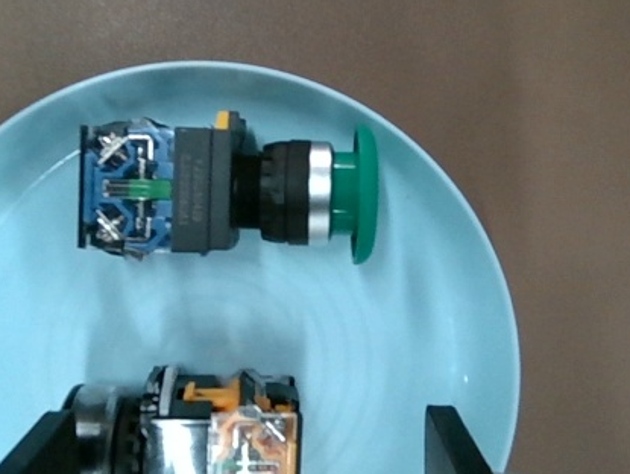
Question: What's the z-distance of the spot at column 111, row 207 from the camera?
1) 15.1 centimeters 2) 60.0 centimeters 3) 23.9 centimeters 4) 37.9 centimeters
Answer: 1

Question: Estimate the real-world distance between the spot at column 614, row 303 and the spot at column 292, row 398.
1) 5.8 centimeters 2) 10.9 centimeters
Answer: 2

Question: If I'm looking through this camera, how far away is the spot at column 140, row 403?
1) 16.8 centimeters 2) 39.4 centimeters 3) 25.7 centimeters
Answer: 1

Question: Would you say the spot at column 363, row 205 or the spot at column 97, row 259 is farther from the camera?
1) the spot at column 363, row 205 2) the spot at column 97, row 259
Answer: 2

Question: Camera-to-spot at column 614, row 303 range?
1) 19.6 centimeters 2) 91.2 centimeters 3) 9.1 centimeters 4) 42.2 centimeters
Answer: 1

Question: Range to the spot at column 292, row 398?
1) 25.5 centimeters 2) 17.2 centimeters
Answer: 2

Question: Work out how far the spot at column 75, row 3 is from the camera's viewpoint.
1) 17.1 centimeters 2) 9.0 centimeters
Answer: 1

